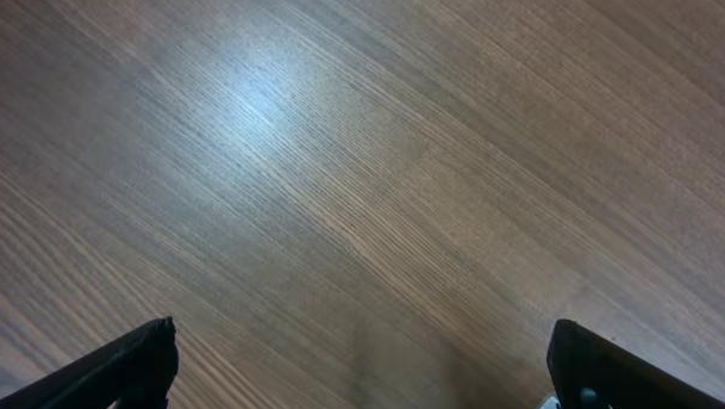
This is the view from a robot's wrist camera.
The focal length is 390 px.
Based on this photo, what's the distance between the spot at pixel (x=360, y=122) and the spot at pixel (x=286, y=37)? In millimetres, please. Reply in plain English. roughly 90 mm
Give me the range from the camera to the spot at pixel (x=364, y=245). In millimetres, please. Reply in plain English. Approximately 300 mm.
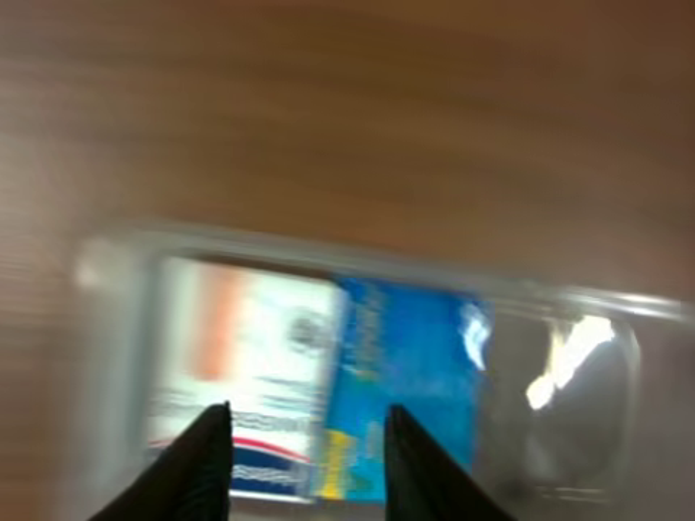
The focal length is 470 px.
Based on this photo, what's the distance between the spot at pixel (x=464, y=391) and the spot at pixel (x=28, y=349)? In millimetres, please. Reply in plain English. roughly 233 mm
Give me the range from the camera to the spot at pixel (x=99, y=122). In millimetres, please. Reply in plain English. Approximately 250 mm.
